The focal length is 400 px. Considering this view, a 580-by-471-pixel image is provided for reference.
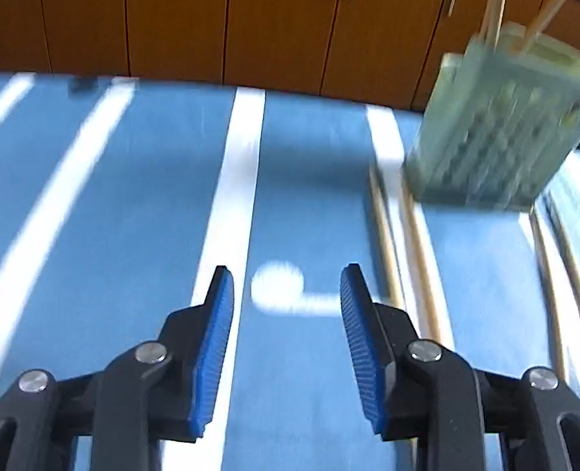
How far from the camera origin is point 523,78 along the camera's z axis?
0.702ft

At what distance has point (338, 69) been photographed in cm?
140.4

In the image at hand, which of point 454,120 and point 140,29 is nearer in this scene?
point 454,120

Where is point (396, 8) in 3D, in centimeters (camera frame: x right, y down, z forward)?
(38.2, -78.7, 120.4)

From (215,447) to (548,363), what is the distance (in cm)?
22.1

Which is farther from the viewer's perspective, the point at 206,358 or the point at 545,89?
the point at 545,89

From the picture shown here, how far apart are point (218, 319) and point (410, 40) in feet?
4.861

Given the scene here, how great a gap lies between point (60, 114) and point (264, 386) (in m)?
0.307

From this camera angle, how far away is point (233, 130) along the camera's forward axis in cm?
34.2

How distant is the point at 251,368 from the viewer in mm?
210

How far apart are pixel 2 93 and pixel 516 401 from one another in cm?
48.7

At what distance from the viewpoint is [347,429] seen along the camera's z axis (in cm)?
19.4

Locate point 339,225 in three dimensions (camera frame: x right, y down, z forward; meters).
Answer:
(0.036, -0.007, 0.288)

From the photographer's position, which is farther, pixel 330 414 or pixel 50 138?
pixel 50 138

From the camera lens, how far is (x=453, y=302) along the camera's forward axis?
0.837 ft

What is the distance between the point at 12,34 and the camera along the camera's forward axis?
120.9 cm

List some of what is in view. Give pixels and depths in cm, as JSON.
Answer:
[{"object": "blue striped cloth", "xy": [82, 223], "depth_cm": 25.2}]

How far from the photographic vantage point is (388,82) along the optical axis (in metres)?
1.440
